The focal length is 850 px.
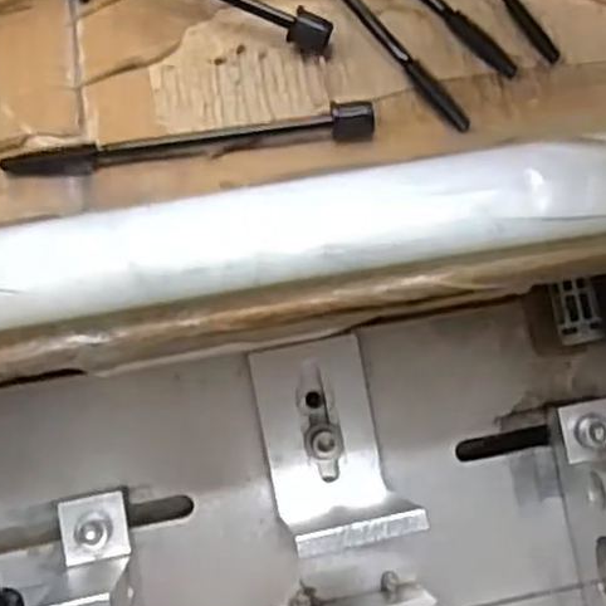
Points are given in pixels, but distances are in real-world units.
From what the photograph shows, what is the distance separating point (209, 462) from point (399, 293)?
0.105 m

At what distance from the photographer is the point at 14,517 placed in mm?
279

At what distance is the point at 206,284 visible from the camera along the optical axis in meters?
0.210

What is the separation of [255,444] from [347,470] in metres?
0.032

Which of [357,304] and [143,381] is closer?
[357,304]

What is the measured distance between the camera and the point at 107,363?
0.722ft

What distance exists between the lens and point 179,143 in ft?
0.780

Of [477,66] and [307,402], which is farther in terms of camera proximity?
[307,402]

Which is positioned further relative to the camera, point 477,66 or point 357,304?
point 477,66

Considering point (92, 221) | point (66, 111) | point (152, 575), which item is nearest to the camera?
point (92, 221)

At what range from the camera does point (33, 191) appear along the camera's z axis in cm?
23.1

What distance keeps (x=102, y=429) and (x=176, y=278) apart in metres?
0.102

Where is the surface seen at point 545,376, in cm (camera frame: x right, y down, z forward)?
(8.7, 2.6, 30.4)

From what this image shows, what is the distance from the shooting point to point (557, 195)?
21.5 cm

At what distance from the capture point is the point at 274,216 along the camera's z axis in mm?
213

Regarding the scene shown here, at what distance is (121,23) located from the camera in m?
0.253

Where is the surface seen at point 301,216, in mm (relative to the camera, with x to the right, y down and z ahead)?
(0, -22, 213)

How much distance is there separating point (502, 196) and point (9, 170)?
0.432 feet

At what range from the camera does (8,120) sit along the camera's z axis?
0.789ft

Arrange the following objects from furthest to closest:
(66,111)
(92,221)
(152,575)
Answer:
1. (152,575)
2. (66,111)
3. (92,221)

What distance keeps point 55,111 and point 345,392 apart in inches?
5.08

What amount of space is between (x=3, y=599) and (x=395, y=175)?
0.144 m

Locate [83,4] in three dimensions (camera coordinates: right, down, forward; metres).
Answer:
(-0.066, -0.090, 0.256)
